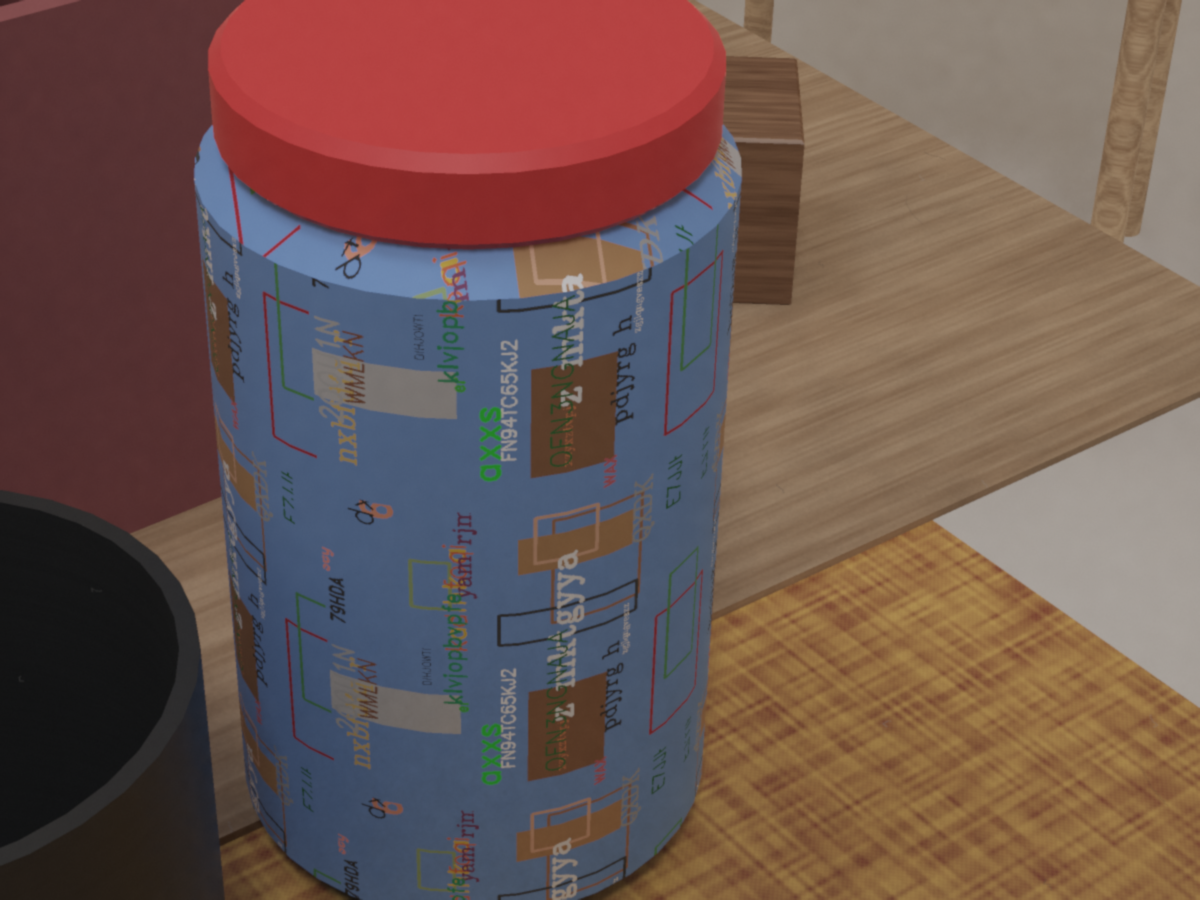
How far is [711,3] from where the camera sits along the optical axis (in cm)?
267.2

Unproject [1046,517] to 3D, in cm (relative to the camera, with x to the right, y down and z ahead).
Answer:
(36.0, 5.4, 187.2)

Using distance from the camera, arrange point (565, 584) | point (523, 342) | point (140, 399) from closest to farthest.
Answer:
point (523, 342) < point (565, 584) < point (140, 399)

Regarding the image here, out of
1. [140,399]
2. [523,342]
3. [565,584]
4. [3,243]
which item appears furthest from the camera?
[140,399]

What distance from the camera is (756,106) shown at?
0.557 meters

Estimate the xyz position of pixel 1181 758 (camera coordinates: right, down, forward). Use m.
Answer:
(0.111, 0.059, 0.441)

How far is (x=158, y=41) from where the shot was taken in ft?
1.424

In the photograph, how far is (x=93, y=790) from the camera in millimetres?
388

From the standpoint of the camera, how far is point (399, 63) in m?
0.337

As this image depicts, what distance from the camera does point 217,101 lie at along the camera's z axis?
33.4 centimetres

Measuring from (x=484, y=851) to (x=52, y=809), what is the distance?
75mm

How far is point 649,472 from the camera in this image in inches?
13.88

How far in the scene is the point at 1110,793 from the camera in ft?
1.420

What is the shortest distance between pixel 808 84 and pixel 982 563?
0.223 meters

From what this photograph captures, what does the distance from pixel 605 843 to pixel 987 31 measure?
234.2cm

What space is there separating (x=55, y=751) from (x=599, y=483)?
108mm

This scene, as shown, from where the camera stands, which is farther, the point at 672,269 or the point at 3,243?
the point at 3,243

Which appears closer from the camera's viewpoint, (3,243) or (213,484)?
(3,243)

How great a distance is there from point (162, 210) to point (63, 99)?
0.034m

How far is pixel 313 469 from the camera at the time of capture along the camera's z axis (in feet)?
1.136

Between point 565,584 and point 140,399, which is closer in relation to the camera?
point 565,584

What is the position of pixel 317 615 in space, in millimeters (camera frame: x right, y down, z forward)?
(-44, 26, 363)

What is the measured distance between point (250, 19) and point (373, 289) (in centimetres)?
5.3
